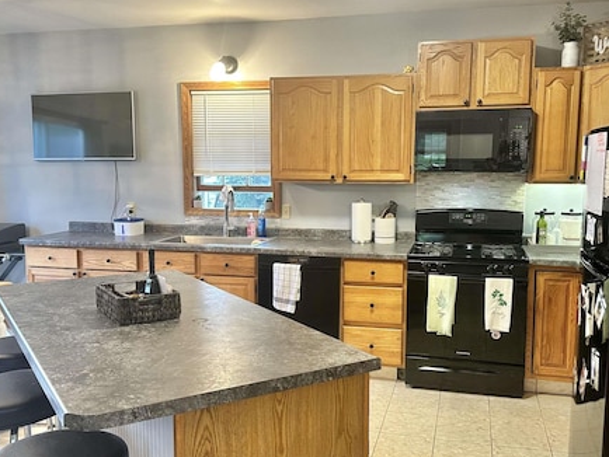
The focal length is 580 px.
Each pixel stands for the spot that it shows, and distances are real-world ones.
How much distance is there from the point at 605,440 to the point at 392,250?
208cm

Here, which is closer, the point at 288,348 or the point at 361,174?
the point at 288,348

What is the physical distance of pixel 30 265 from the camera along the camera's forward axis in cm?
477

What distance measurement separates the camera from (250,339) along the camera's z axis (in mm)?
1816

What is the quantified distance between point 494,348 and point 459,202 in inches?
45.9

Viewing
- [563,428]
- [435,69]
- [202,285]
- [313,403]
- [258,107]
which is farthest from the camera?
[258,107]

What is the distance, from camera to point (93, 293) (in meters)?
2.49

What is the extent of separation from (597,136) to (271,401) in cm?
174

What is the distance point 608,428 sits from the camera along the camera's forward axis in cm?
216

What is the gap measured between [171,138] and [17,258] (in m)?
1.73

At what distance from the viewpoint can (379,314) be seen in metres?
3.98

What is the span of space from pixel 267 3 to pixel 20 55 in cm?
251

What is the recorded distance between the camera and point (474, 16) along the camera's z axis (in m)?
4.23

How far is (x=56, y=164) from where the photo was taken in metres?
5.28

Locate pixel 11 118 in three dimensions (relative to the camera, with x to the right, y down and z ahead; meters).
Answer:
(-2.63, -0.99, 5.33)

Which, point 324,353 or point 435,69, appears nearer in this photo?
point 324,353

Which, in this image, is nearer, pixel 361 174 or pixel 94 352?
pixel 94 352

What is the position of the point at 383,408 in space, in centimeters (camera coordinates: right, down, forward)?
(49, 111, 354)

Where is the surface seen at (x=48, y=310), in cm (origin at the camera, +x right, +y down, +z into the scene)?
(-96, 31, 221)

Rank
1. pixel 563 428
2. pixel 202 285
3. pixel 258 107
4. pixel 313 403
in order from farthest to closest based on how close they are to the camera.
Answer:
pixel 258 107 → pixel 563 428 → pixel 202 285 → pixel 313 403

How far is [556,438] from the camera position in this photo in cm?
315

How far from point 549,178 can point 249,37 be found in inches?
100

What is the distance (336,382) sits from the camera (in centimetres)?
160
